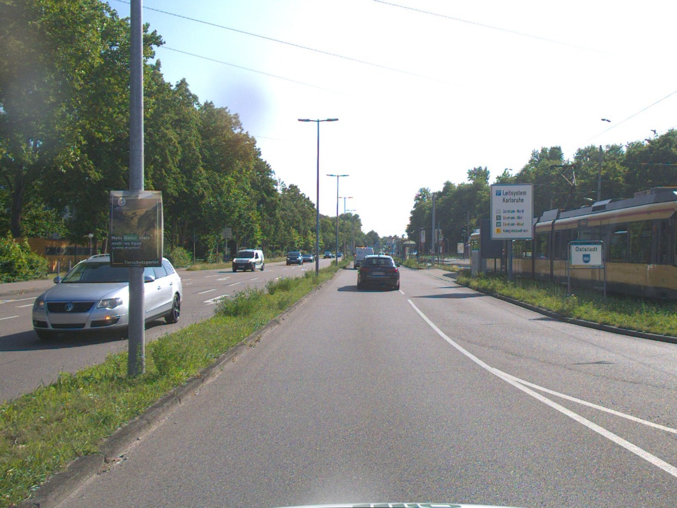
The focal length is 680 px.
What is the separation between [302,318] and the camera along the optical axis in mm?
16490

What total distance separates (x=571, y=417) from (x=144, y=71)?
5.86m

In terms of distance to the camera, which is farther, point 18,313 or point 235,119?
point 235,119

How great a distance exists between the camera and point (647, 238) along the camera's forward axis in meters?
20.7

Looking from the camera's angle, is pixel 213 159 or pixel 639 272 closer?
pixel 639 272

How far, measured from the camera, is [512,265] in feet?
128

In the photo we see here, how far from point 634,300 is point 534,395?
550 inches

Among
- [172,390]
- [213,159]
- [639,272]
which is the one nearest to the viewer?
[172,390]

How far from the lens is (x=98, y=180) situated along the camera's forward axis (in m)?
45.4

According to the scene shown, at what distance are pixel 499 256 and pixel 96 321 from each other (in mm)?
27444

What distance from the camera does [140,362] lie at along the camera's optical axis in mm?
7895

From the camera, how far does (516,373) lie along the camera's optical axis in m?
8.90

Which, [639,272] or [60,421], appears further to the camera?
[639,272]

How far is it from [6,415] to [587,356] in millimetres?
8033

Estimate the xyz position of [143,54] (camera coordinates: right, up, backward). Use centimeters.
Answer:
(-226, 220, -803)

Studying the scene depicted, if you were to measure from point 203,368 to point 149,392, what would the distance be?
1671 mm

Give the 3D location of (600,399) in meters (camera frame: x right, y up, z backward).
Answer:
(2.77, -1.47, -7.10)

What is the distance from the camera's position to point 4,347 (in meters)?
12.0

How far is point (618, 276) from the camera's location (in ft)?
75.1

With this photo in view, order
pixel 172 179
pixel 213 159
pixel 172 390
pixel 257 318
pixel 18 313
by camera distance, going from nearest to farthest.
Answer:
pixel 172 390 → pixel 257 318 → pixel 18 313 → pixel 172 179 → pixel 213 159

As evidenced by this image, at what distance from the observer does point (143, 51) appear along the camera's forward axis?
26.0 ft

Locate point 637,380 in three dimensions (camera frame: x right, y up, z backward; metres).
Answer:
(3.75, -1.51, -8.41)

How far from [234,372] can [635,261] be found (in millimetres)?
16573
